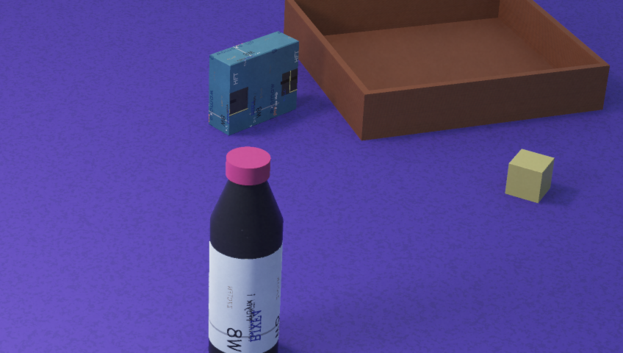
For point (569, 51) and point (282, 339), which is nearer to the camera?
point (282, 339)

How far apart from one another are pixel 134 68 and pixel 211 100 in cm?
14.6

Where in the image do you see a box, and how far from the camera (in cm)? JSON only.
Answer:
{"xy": [253, 82], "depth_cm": 133.7}

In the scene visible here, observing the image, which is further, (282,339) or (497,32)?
(497,32)

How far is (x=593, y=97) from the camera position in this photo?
1413 mm

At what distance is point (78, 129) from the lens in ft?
4.40

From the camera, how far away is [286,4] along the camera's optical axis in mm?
1507

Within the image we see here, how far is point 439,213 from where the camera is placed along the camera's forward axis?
4.065ft

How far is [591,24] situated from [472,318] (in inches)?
23.61

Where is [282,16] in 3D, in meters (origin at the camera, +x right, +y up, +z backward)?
(-0.032, 0.175, -1.586)

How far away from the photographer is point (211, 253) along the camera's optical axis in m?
1.00

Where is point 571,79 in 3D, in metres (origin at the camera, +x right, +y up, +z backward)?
(0.250, 0.094, -1.393)

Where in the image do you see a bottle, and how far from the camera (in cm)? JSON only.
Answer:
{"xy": [245, 258], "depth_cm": 98.7}

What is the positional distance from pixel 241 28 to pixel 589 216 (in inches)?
18.94

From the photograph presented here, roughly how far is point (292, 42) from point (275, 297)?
1.303ft

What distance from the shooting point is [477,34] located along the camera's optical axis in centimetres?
155.9

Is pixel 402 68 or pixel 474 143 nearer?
pixel 474 143

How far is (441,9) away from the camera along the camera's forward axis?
1.57 metres

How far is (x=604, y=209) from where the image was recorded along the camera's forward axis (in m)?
1.26
